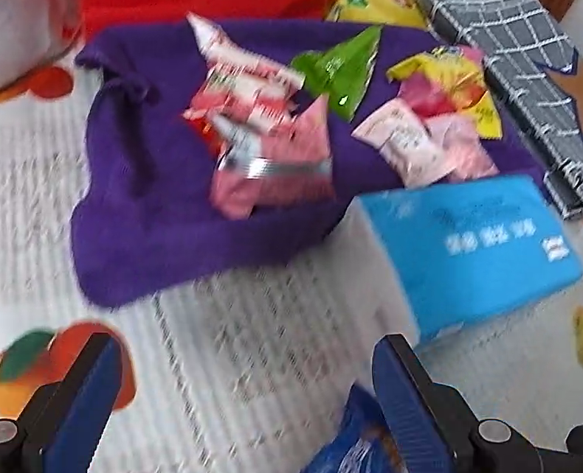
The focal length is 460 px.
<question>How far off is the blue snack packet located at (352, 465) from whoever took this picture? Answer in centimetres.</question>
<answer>~19.9 cm</answer>
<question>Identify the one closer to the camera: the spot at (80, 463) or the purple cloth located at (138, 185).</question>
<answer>the spot at (80, 463)</answer>
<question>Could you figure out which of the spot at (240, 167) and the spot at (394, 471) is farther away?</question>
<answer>the spot at (240, 167)</answer>
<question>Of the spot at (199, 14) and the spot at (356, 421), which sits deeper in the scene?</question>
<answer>the spot at (199, 14)</answer>
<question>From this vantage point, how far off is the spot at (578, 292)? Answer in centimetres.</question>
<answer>~32.8 cm</answer>
